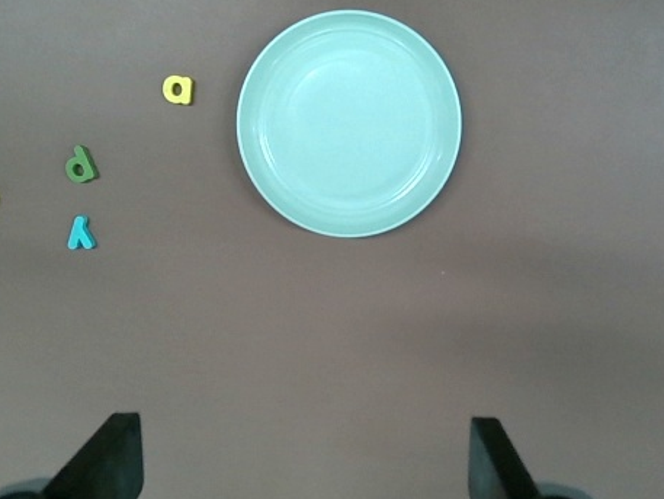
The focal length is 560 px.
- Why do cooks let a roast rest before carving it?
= So it keeps more of its juices.
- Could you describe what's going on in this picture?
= A round, pale turquoise plate sits empty on a plain brownish-grey surface. To its left are three small letter shapes in yellow, green and blue. Two dark gripper fingers poke in at the bottom edge.
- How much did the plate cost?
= The photo can't tell me that.
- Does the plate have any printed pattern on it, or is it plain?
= Plain, with a glossy finish.
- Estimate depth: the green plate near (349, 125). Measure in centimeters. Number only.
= 50.9
